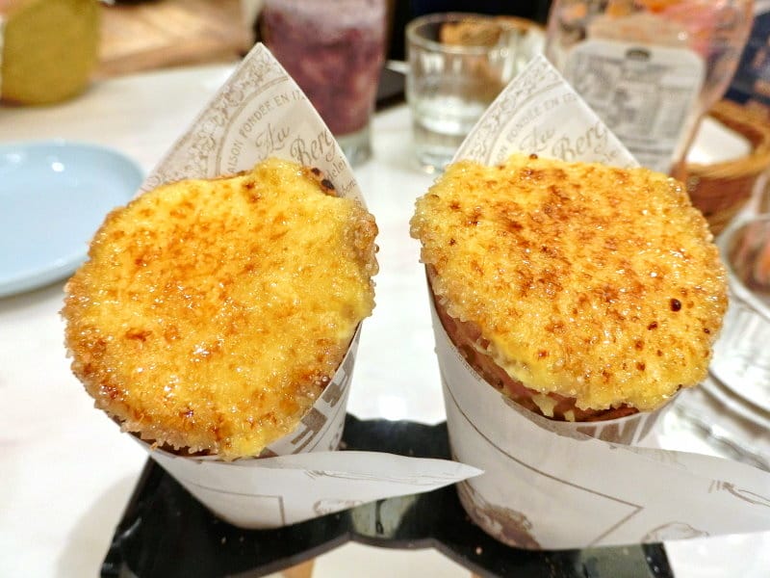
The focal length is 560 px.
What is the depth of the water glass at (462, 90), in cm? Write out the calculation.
Edge pixels: (537, 24), (420, 165)
Physical size: about 13.0 cm
Apparent size = sqrt((537 - 420)^2 + (165 - 24)^2) = 183 px
Depth = focal length * physical size / apparent size = 560 * 13.0 / 183 = 39.8 cm
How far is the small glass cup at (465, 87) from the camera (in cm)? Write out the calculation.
Edge pixels: (538, 25), (422, 166)
Physical size: about 13.0 cm
Apparent size = sqrt((538 - 422)^2 + (166 - 25)^2) = 183 px
Depth = focal length * physical size / apparent size = 560 * 13.0 / 183 = 39.8 cm
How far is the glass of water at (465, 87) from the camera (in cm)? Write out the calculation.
Edge pixels: (537, 24), (422, 166)
Physical size: about 12.9 cm
Apparent size = sqrt((537 - 422)^2 + (166 - 24)^2) = 183 px
Depth = focal length * physical size / apparent size = 560 * 12.9 / 183 = 39.5 cm
